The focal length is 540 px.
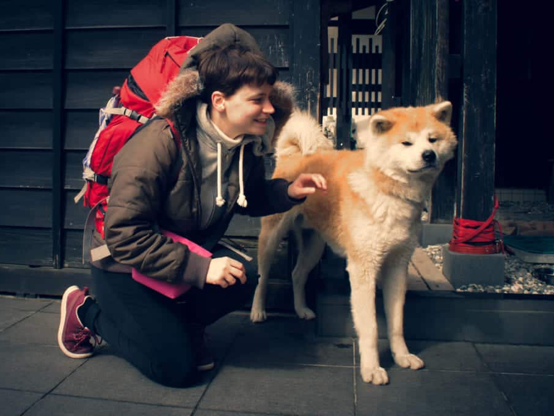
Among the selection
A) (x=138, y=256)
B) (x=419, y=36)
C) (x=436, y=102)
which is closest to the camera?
(x=138, y=256)

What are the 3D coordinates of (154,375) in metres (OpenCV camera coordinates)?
(-0.55, 0.76, 2.46)

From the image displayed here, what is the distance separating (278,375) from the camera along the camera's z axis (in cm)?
261

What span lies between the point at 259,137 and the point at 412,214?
2.68ft

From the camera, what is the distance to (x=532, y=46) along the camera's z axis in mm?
7108

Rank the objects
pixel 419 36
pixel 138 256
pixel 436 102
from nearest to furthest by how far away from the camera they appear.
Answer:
pixel 138 256 < pixel 436 102 < pixel 419 36

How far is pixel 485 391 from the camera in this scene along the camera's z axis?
7.95ft

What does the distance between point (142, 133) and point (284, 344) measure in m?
1.40

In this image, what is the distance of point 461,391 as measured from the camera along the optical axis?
2.43 m

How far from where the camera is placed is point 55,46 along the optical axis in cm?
359

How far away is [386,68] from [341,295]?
3989 millimetres

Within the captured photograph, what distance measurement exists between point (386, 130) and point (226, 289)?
1051mm

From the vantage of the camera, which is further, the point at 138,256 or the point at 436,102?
the point at 436,102

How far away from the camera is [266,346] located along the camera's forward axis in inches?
117

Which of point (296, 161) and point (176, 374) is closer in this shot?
point (176, 374)

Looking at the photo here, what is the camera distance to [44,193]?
12.4 feet

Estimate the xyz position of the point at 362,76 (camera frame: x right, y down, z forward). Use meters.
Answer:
(1.16, -1.79, 7.38)

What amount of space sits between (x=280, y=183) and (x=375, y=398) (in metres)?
1.11

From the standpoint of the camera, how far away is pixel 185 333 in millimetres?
2496

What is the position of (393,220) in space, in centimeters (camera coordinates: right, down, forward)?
(55, 6, 257)

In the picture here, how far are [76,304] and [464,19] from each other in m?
2.65

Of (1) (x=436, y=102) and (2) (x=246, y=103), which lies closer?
(2) (x=246, y=103)

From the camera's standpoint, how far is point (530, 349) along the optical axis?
2895 mm
